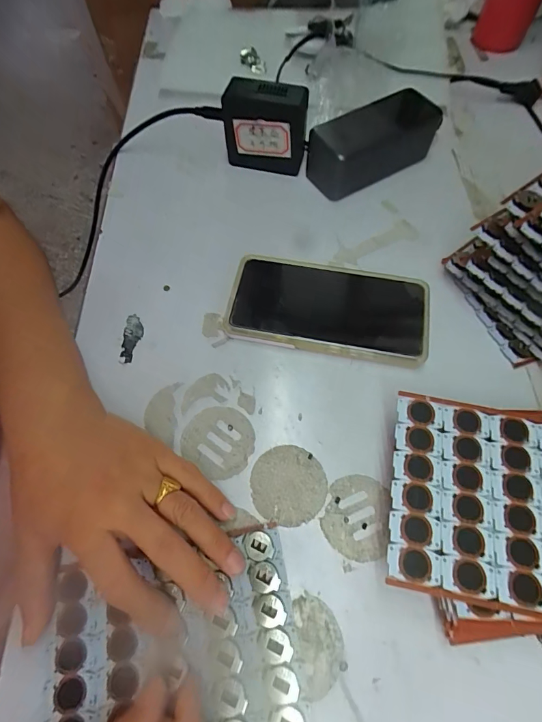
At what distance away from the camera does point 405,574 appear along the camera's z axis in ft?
0.708

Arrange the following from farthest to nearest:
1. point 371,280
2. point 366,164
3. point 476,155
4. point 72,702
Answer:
point 476,155 > point 366,164 > point 371,280 > point 72,702

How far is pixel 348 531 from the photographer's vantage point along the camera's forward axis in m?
0.260

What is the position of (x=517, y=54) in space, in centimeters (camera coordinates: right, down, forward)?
(36.2, -44.9, 56.3)

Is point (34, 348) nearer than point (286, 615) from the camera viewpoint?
No

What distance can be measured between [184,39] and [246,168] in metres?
0.355

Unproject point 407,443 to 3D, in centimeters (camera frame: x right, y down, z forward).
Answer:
(8.8, 5.3, 24.7)

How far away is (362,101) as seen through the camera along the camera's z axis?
1.315 feet

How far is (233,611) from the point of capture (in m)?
0.238

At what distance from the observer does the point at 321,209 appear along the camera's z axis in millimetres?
401

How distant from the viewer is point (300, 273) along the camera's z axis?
344mm

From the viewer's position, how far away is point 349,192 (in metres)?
0.395

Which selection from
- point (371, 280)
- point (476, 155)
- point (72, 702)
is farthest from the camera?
point (476, 155)

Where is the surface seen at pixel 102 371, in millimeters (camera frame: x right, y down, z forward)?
(-137, 9, 312)

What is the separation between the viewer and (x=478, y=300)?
33.5cm

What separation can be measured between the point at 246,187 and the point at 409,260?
7.51 inches

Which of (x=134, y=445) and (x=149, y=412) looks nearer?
(x=134, y=445)

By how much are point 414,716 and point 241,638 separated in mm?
106

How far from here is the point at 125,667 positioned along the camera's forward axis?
0.225m

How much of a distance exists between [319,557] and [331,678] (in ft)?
0.209

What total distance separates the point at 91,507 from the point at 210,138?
36.6 centimetres

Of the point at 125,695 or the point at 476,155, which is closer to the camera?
the point at 125,695

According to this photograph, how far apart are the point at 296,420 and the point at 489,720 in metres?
0.205
